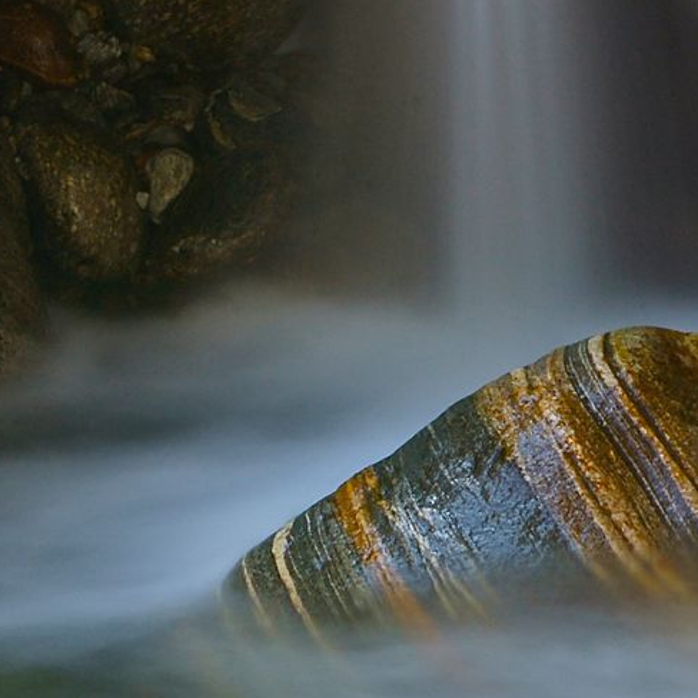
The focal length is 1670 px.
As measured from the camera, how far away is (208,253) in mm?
5075

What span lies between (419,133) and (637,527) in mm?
2286

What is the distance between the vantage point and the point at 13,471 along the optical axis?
415 cm

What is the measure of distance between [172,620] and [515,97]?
7.22 feet

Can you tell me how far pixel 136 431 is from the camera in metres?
4.40

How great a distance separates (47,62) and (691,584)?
283 centimetres

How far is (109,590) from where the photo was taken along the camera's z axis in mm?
3605

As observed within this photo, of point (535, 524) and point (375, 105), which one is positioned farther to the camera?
point (375, 105)

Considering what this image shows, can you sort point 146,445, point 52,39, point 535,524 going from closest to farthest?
point 535,524, point 146,445, point 52,39

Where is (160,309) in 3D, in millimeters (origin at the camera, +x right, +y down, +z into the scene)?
(-560, -117, 4977)

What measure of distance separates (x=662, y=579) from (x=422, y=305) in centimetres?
192

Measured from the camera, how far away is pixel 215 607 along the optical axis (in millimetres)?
3444

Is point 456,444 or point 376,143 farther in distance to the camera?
point 376,143

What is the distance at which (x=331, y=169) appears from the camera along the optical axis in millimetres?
5247

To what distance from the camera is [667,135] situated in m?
4.94

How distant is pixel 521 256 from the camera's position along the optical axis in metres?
5.00

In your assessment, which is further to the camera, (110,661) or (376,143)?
(376,143)

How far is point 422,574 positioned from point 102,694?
2.15 ft

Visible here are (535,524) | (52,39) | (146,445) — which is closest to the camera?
(535,524)

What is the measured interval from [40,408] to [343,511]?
55.0 inches

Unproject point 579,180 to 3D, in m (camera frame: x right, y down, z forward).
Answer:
(0.68, -0.50, 4.95)

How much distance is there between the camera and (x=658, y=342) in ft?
11.0

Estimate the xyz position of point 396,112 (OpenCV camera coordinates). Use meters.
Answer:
(0.15, -0.75, 5.26)
